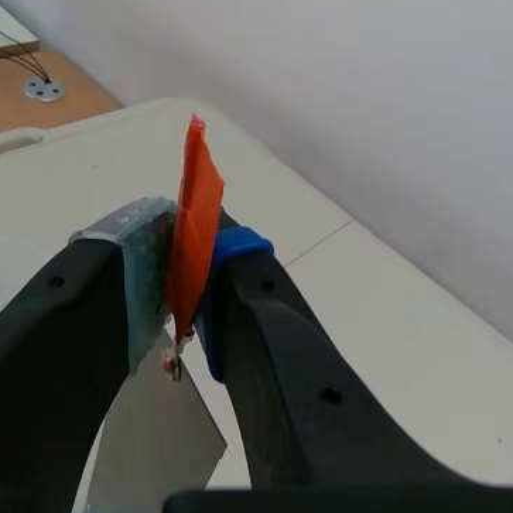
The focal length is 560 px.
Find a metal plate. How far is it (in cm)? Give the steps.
Position in the image: (36, 89)
Edges: (22, 85), (64, 94)
Apparent size = √((64 − 22)² + (94 − 85)²) = 43 px
Physical size ≈ 7.6 cm
Depth = focal length × physical size ÷ apparent size = 560 × 7.6 ÷ 43 = 99.0 cm
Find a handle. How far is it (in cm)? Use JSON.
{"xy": [2, 143], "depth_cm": 56.4}
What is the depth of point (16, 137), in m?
0.574
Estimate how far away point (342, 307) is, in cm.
52.1
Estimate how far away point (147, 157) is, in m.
0.605
